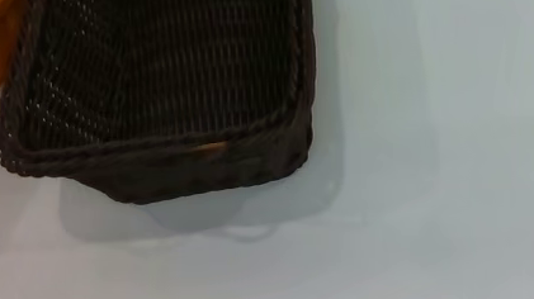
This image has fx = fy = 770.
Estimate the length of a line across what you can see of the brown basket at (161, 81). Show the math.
Actual span ≈ 19.6 cm
Opposite edges: (27, 20), (311, 20)
Span in pixels = 311 - 27 = 284 px
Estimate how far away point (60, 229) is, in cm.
52.8
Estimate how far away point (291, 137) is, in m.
0.47
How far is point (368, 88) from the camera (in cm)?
57.7
